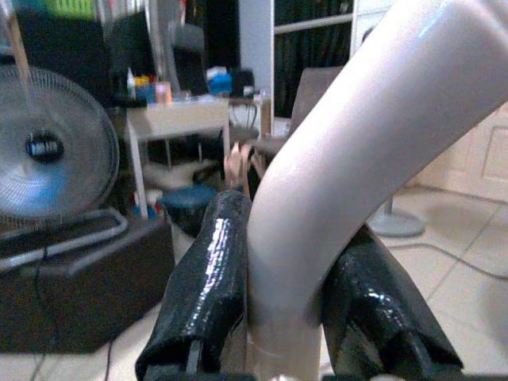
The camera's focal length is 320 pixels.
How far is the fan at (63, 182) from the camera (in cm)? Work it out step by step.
True size ≈ 50.6 cm
Edge pixels: (63, 77), (63, 250)
Apparent size = 250 - 77 = 173 px
Distance = focal length * true size / apparent size = 320 * 50.6 / 173 = 93.6 cm
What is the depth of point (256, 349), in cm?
7.9
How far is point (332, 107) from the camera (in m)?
0.06
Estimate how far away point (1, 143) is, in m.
0.81
